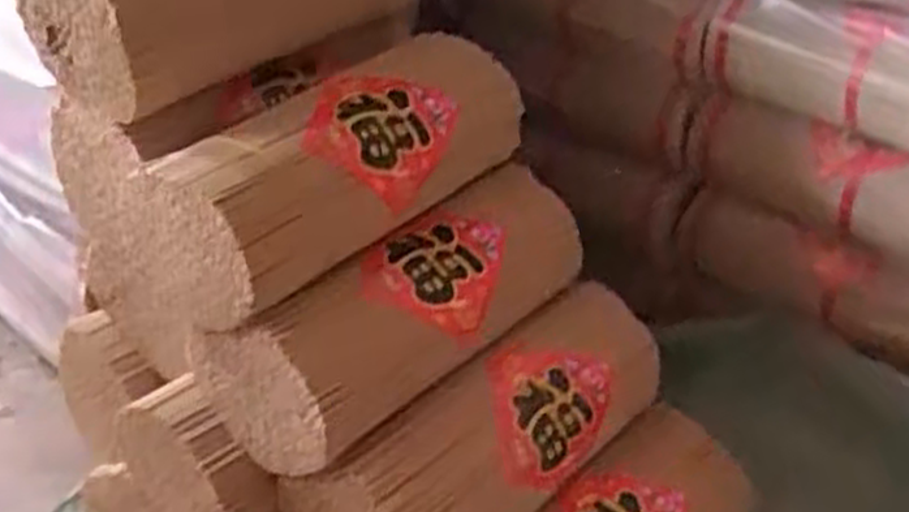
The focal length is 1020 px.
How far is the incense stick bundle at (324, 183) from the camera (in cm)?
84.3
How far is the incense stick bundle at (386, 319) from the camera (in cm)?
84.2
